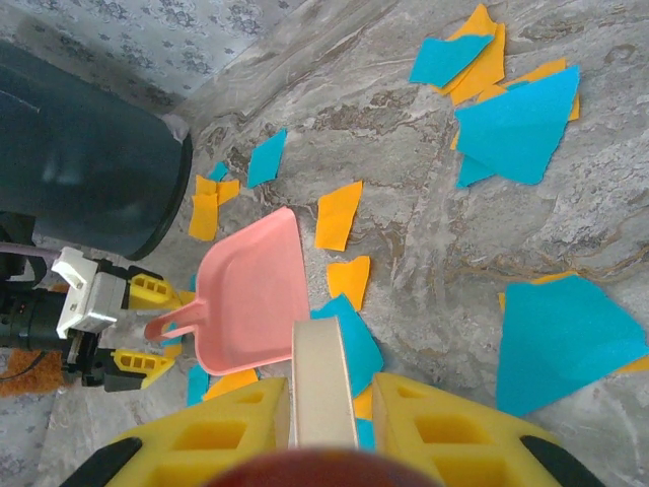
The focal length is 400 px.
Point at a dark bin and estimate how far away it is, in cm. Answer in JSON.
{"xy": [93, 164], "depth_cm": 49.7}
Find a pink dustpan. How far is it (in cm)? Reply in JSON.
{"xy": [248, 303], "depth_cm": 39.9}
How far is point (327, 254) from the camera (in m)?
0.348
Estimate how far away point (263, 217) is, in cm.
42.8
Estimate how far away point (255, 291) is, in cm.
39.9
